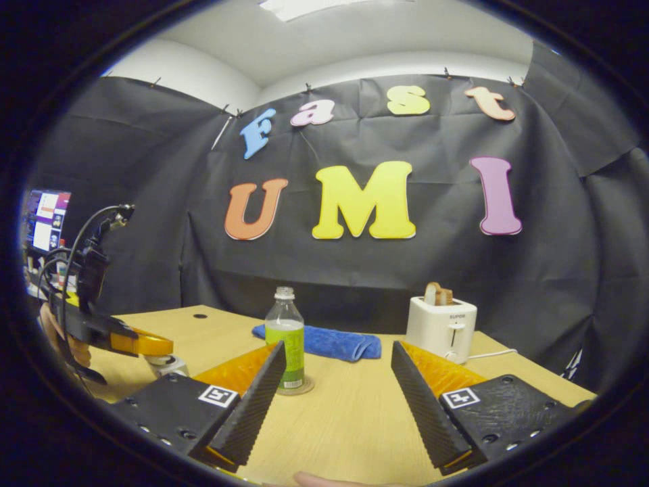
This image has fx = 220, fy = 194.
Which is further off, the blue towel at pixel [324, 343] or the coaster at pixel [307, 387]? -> blue towel
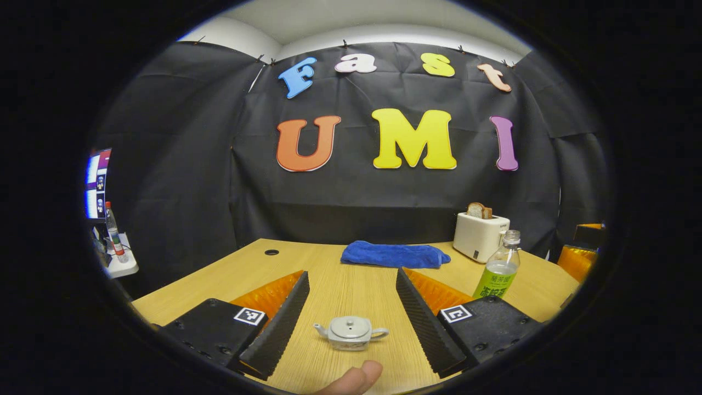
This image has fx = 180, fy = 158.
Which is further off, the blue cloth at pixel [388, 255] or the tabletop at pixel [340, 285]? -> blue cloth
